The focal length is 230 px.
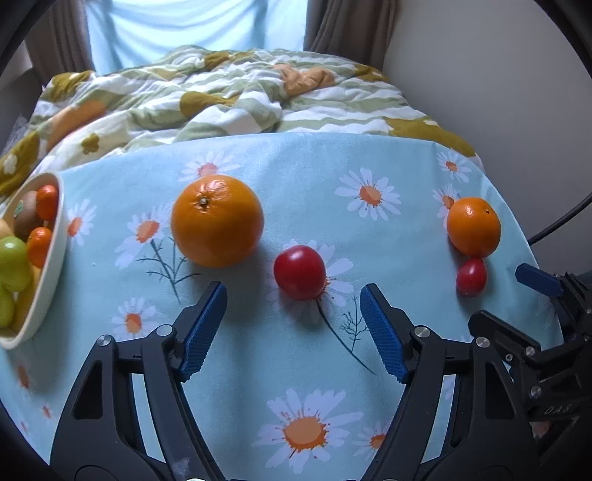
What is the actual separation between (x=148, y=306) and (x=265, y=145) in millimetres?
174

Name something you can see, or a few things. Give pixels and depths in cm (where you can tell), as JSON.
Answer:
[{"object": "rumpled flowered quilt", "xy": [229, 93], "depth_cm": 59.2}, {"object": "daisy-print blue cloth", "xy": [370, 155], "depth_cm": 22.1}, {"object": "cream bowl", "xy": [56, 237]}, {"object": "round red tomato", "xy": [300, 272], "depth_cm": 12.5}]

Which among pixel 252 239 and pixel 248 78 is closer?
pixel 252 239

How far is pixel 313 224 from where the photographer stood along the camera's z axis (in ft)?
0.561

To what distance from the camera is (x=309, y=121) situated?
54.1 centimetres

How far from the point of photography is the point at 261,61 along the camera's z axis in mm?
723

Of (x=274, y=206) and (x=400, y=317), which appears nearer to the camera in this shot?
(x=400, y=317)

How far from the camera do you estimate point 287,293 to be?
0.424ft

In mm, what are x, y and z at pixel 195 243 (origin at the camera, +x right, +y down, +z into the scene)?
(-54, 9, 115)

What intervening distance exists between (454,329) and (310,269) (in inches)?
5.10

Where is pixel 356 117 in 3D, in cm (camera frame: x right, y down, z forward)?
(17.3, -30.2, 56.7)

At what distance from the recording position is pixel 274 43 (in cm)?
101.7

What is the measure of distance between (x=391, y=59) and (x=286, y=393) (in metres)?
1.329

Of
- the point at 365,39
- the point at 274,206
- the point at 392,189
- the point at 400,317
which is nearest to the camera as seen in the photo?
the point at 400,317

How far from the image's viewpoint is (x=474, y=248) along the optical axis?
0.478 ft

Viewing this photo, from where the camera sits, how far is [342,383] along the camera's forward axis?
0.114 meters

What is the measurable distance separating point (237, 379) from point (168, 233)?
0.373 ft

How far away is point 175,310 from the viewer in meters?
0.126
